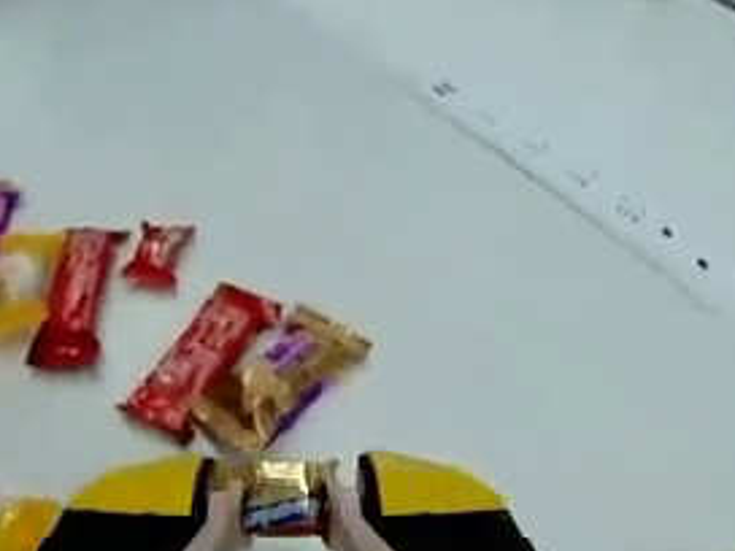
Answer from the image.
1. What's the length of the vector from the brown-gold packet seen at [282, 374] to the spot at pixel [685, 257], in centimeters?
26.2 cm
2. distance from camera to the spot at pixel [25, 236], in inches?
10.7 in
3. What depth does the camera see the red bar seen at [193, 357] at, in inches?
9.5 in
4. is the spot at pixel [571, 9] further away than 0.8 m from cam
no
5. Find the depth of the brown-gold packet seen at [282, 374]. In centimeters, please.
23.0 cm
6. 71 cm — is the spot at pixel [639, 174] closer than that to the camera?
yes
